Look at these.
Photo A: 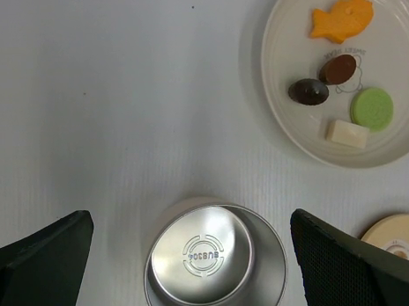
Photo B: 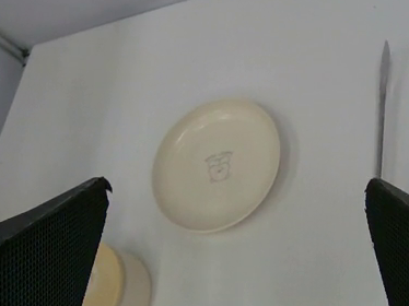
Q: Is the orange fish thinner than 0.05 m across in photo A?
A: yes
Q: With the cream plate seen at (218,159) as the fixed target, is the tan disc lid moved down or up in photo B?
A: up
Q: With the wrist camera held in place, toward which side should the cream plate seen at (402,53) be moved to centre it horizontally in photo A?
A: left
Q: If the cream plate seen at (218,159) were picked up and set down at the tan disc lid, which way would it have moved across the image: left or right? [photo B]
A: left
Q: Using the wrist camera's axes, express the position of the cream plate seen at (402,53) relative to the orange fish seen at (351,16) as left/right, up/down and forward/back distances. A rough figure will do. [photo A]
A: right: 0.06 m / down: 0.03 m / forward: 0.03 m
